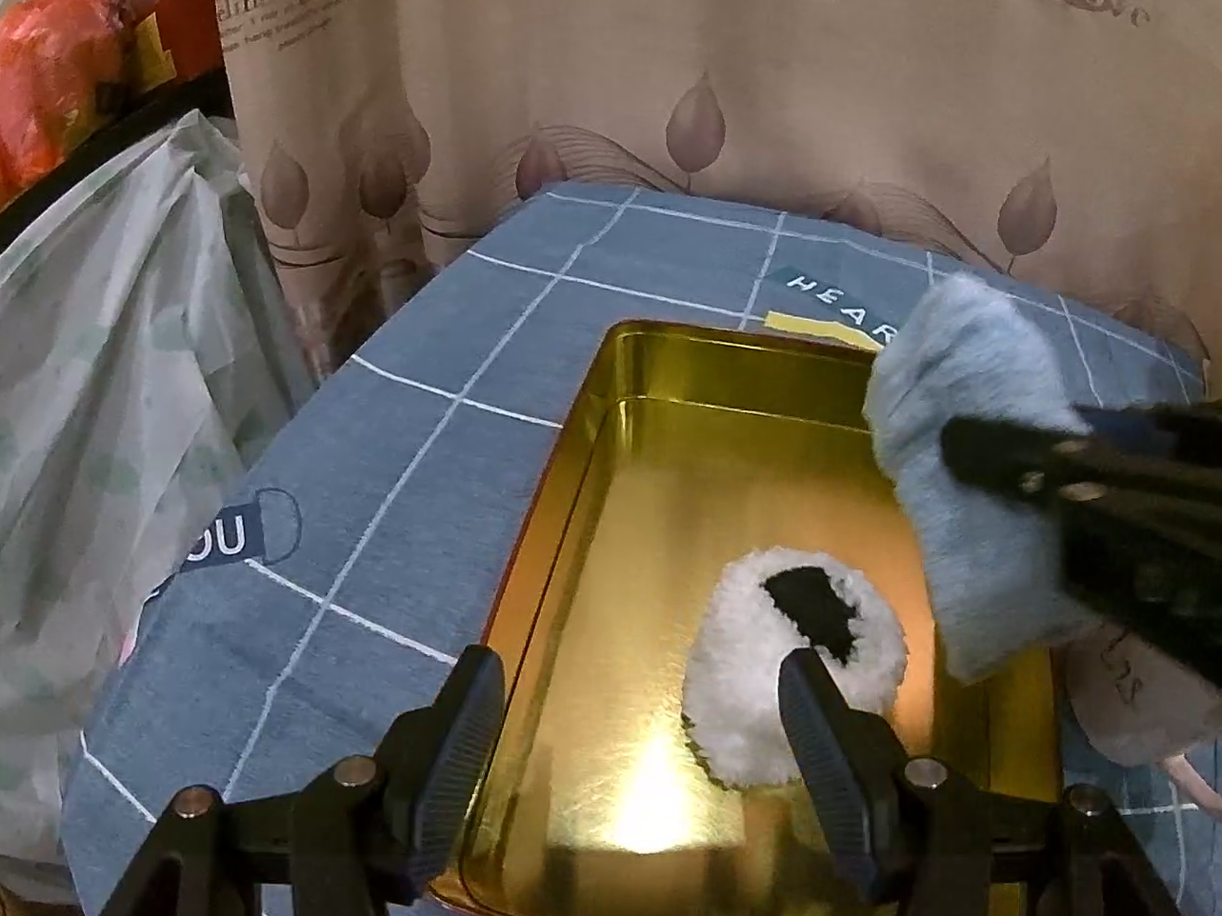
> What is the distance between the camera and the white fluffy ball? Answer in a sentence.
From the viewpoint of this photo, the white fluffy ball is 159 millimetres away.
